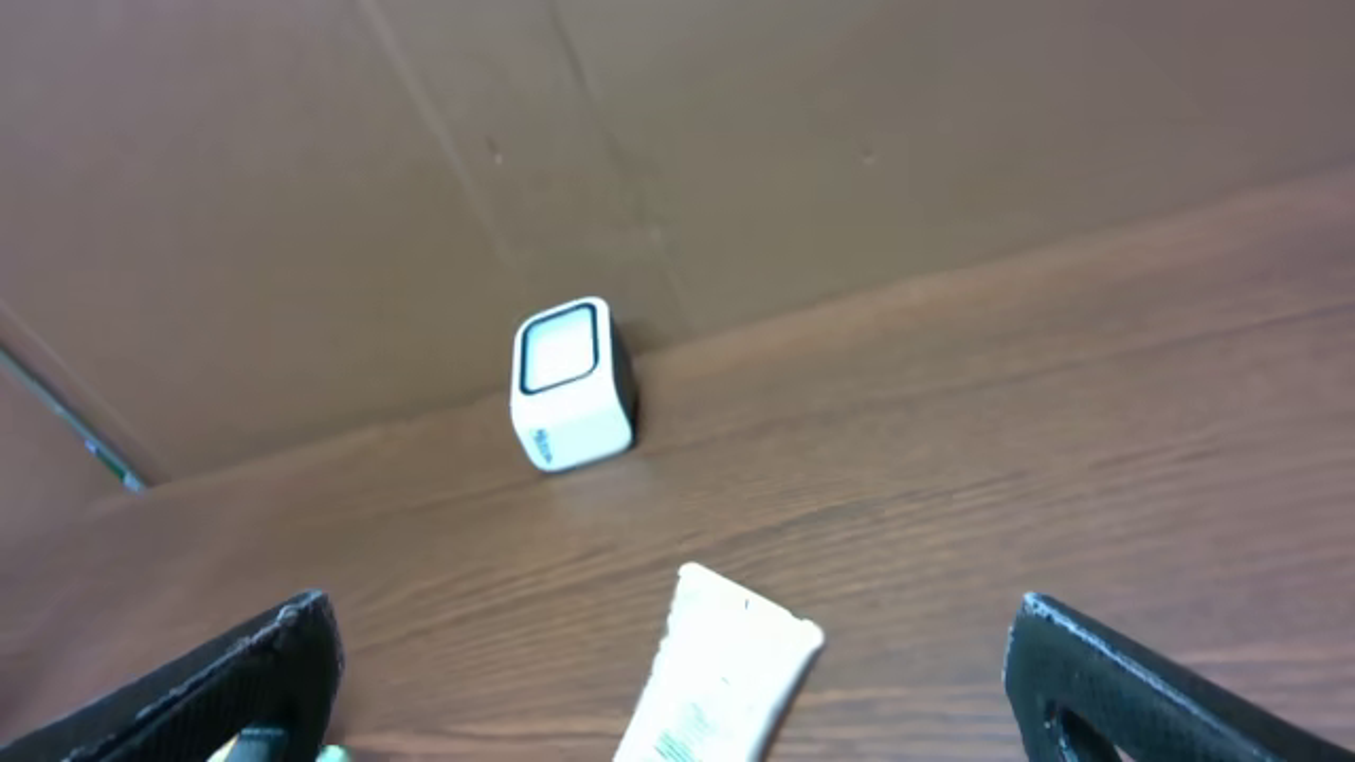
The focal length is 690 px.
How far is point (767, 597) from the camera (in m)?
0.38
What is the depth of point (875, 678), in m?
0.32
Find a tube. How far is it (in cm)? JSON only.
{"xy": [742, 646], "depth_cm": 32.5}
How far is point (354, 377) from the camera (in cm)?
77.8
